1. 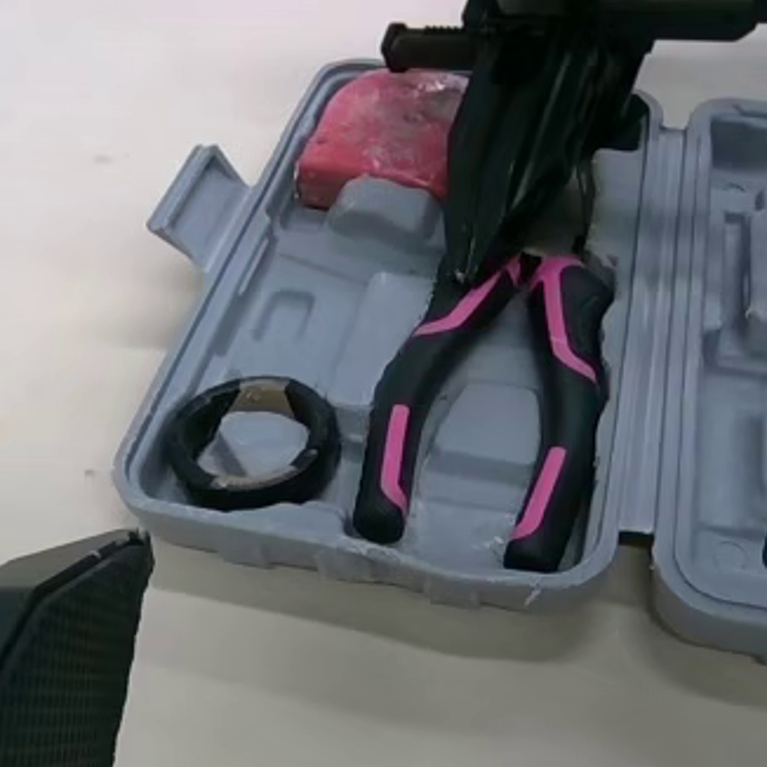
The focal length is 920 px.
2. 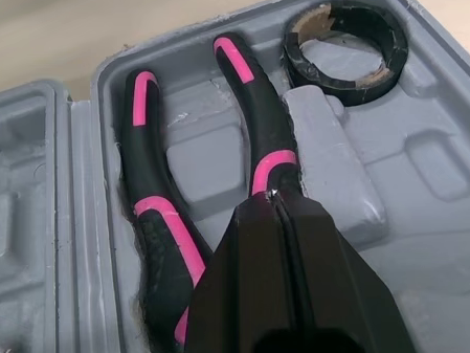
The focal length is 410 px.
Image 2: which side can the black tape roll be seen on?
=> right
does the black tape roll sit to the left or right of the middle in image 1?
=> left
